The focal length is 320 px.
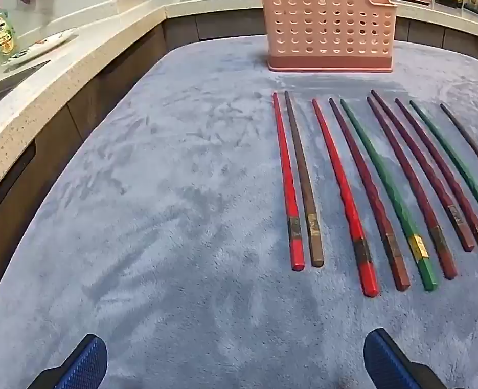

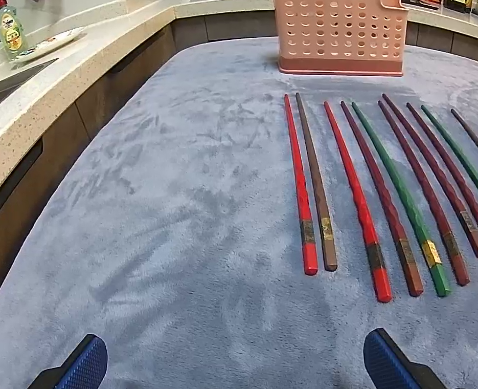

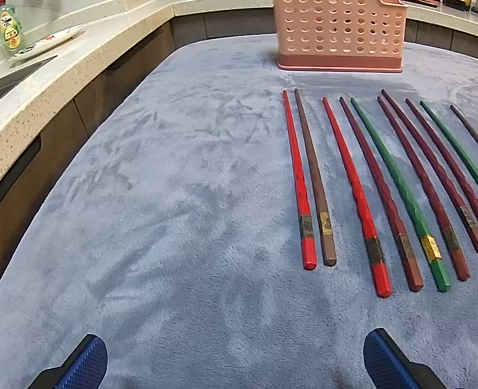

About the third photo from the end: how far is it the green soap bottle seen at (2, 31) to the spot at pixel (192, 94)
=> 0.776 m.
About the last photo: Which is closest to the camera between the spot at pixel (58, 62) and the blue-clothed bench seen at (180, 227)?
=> The blue-clothed bench seen at (180, 227).
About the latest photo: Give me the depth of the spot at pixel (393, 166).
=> 0.234 m.
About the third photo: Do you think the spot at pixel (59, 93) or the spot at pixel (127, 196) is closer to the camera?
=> The spot at pixel (127, 196).
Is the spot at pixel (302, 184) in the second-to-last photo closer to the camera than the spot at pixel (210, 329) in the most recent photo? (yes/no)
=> No.
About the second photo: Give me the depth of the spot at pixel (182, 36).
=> 0.803 m.
